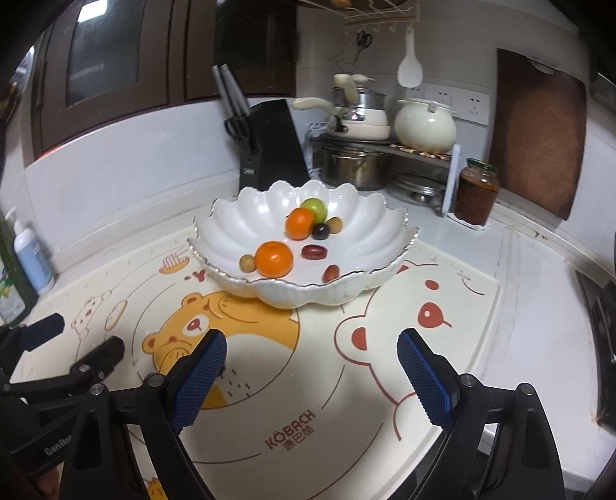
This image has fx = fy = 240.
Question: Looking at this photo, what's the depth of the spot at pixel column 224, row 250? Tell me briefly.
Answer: The z-distance from the camera to the spot at pixel column 224, row 250 is 309 mm.

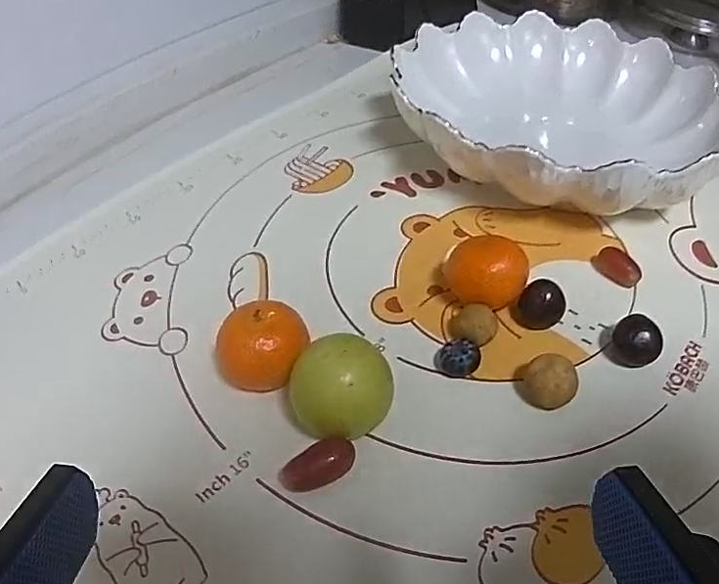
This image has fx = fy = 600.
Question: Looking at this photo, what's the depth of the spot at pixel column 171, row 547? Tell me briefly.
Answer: The z-distance from the camera to the spot at pixel column 171, row 547 is 245 mm.

